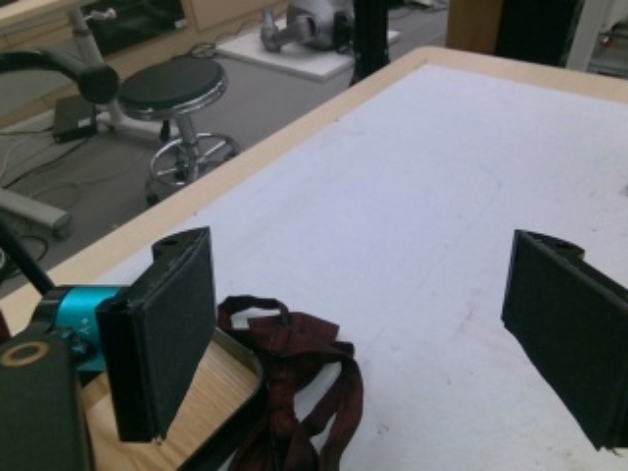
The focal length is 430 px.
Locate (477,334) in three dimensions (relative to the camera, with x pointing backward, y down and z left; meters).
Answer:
(-0.266, 0.062, -0.103)

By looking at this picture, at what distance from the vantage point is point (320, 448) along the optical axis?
0.216 metres

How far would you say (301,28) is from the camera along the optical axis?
89.61 inches

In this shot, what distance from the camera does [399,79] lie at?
23.62 inches

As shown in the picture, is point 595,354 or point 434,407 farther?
point 434,407

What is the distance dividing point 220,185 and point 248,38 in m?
2.561

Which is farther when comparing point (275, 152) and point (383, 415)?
point (275, 152)

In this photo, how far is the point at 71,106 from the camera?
2113 mm

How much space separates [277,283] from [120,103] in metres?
1.096

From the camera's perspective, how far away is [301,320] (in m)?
0.270

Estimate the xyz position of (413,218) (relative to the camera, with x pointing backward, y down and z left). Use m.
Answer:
(-0.351, -0.014, -0.082)

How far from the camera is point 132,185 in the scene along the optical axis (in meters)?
1.637

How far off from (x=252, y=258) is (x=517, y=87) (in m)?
0.393

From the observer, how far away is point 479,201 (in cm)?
35.9

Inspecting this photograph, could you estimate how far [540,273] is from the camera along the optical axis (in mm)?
89

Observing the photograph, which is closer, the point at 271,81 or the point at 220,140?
the point at 220,140

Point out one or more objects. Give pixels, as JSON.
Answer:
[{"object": "dark red fabric bow tie", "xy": [295, 379]}]

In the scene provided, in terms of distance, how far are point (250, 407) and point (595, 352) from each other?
0.591 ft
